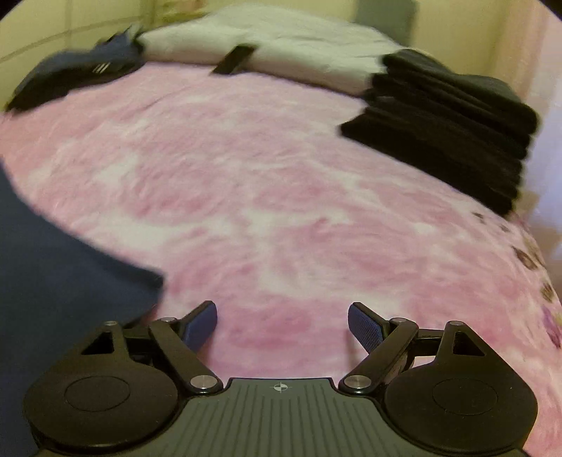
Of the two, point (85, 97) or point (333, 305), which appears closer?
point (333, 305)

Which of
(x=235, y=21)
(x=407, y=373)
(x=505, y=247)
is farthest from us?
(x=235, y=21)

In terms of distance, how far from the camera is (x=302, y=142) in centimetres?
40.6

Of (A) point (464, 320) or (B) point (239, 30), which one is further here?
(B) point (239, 30)

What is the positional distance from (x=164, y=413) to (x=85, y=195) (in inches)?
12.19

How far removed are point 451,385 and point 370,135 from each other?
0.42m

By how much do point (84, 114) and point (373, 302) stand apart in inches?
24.97

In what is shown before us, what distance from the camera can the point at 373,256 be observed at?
0.24m

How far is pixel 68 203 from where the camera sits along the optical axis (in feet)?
0.76

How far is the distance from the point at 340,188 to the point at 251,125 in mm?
210

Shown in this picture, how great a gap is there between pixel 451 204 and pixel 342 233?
0.710 ft

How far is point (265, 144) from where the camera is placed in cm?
38.0

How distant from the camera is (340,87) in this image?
0.65 metres

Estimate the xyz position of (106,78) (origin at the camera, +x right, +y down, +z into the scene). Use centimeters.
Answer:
(-52.8, -48.7, 53.3)

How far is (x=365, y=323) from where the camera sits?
0.11 m

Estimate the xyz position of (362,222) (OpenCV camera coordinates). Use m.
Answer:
(0.087, -0.021, 0.280)

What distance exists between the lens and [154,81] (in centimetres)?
56.6

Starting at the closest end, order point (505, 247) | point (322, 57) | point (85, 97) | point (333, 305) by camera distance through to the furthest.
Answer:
point (333, 305)
point (505, 247)
point (85, 97)
point (322, 57)

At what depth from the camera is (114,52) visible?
566 millimetres

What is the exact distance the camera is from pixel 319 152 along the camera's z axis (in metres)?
0.39

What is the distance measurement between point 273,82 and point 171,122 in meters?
0.39

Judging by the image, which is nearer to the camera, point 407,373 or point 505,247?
point 407,373

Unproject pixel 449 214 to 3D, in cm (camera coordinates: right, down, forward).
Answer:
(23.7, -3.9, 31.9)
